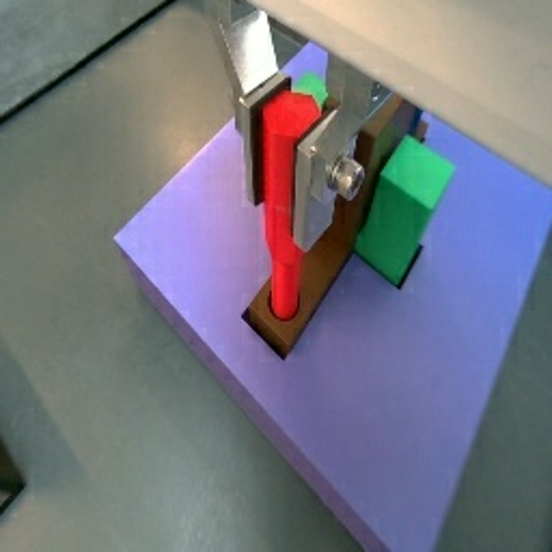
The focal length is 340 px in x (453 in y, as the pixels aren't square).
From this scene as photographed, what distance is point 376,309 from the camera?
0.678ft

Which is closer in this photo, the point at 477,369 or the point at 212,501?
the point at 477,369

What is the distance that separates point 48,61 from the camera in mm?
370

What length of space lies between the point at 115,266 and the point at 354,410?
0.211 meters

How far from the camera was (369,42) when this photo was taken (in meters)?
0.071

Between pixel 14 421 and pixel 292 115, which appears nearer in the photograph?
pixel 292 115

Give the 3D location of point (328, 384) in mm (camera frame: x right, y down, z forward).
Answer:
(33, 46, 188)

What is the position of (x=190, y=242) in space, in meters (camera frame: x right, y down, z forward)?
(-0.053, -0.017, 0.226)

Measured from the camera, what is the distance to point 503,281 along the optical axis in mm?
214

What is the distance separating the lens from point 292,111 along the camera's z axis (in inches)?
4.89

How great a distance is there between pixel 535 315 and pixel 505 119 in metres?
0.270

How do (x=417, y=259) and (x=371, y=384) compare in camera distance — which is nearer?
(x=371, y=384)

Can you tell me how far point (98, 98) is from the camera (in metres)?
0.367

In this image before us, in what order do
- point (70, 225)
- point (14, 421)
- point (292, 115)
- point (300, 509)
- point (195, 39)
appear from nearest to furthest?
point (292, 115) < point (300, 509) < point (14, 421) < point (70, 225) < point (195, 39)

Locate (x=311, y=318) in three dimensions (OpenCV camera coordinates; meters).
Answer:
(0.025, 0.019, 0.204)

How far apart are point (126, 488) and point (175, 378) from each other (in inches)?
2.37

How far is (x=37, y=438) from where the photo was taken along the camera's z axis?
22.7 cm

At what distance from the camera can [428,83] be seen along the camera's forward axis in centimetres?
6.5

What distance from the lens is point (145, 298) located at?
0.886ft

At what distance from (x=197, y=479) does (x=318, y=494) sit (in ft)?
0.257

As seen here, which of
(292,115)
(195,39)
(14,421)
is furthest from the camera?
(195,39)

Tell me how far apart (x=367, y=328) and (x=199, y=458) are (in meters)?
0.127

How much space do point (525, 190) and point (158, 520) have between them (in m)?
0.306
